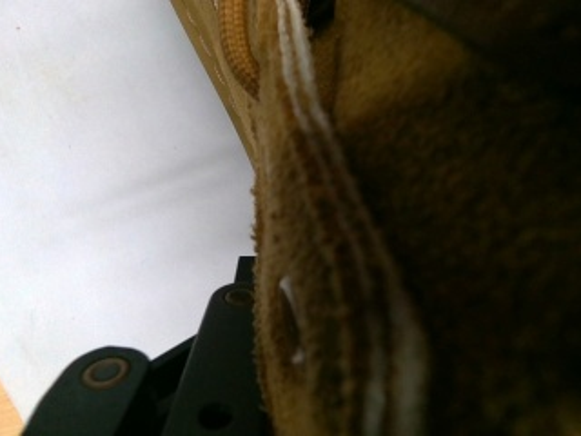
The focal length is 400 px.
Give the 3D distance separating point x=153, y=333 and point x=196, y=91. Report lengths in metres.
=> 0.115 m
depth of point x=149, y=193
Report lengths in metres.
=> 0.171 m
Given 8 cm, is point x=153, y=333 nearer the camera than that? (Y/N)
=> N
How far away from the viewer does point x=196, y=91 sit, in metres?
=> 0.161 m
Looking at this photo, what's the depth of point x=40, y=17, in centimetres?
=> 15.1 cm
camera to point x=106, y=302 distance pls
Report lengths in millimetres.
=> 184 mm
